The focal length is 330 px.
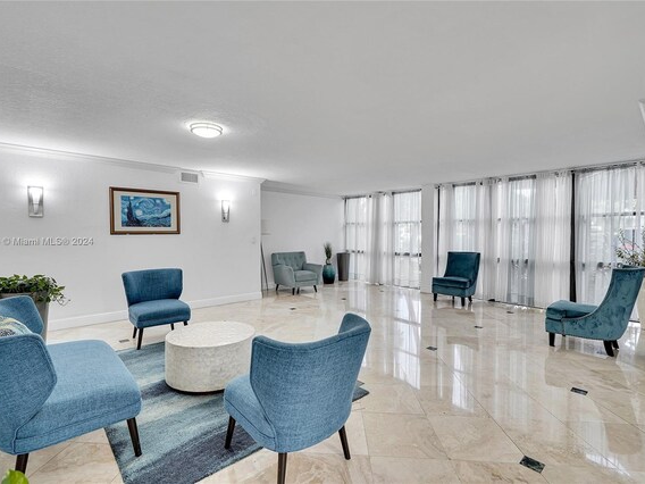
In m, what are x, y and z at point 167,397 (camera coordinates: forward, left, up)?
(2.78, 1.34, -1.34)

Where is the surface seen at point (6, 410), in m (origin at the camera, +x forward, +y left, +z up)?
(1.55, 1.55, -0.82)

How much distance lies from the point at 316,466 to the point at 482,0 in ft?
8.91

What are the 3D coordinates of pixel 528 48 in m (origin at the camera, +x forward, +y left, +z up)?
(2.10, -1.28, 1.21)

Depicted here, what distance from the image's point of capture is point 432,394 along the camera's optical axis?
115 inches

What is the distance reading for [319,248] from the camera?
9667 mm

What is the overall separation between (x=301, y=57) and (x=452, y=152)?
3.27 metres

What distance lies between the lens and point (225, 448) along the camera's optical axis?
2121mm

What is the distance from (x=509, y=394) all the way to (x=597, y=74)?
8.64 ft

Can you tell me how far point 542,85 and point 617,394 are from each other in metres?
2.73

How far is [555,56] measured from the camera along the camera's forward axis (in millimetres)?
2205

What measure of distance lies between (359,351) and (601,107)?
3260 millimetres

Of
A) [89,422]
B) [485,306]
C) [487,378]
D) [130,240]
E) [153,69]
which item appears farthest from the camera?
[485,306]

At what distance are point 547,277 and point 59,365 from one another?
7209mm

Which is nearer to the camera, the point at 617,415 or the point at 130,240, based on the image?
the point at 617,415

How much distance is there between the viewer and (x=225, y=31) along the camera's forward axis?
187 cm

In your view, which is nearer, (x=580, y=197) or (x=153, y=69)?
(x=153, y=69)

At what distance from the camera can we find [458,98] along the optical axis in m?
2.84

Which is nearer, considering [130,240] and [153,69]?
[153,69]

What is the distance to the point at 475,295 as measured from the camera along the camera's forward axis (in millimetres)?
7285

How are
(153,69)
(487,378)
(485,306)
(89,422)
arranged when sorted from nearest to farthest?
(89,422)
(153,69)
(487,378)
(485,306)

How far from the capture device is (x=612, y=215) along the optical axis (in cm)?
561

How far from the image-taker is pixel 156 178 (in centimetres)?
546
